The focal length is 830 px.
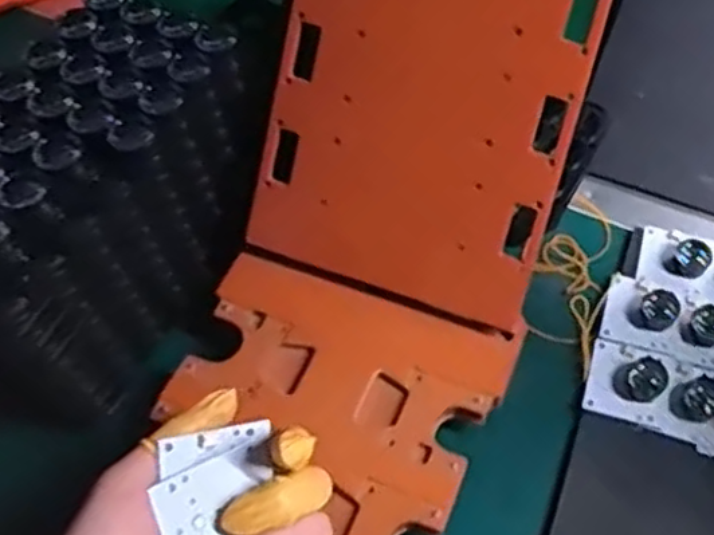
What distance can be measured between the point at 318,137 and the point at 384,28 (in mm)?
71

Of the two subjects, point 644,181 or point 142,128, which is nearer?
point 142,128

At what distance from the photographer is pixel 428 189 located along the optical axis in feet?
1.47

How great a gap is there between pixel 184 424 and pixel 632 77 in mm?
372

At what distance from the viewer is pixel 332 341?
1.557 ft

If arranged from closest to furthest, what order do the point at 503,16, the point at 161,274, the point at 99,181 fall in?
1. the point at 503,16
2. the point at 99,181
3. the point at 161,274

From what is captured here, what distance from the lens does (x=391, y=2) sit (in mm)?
408

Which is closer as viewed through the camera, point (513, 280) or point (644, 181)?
point (513, 280)

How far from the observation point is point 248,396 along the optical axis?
1.528 ft

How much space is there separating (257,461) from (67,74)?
0.21m

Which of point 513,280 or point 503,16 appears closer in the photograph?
point 503,16

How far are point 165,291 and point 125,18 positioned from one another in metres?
0.15

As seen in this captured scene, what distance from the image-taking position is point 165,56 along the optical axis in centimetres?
44.7

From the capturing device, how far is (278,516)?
1.261 ft

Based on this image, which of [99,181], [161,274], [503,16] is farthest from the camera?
[161,274]

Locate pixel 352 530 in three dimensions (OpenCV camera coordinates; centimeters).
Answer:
(0.2, 12.2, 42.7)

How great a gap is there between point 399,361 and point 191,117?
16.9 cm

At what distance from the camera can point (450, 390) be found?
18.03 inches

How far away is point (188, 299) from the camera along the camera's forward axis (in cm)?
52.1

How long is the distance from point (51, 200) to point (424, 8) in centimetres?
19.5

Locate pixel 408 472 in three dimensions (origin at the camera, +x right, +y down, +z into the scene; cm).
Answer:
(2.9, 10.1, 44.1)

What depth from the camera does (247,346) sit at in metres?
0.48

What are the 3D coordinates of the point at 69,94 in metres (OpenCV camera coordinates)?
(-0.140, -0.089, 0.440)
